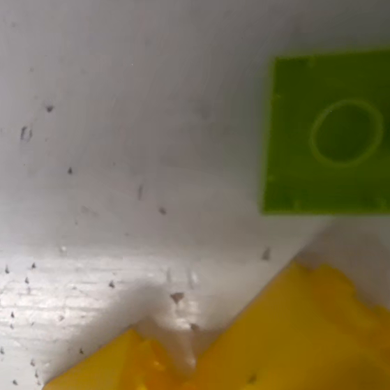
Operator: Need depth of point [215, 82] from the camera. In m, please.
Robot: 0.124m
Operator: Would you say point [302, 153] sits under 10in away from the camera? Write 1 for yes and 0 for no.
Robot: 1
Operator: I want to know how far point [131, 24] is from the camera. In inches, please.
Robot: 4.7in
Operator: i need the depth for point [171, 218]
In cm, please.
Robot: 13.1cm
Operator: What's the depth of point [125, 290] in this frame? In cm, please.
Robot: 13.6cm
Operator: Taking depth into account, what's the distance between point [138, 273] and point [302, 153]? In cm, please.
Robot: 5.0cm
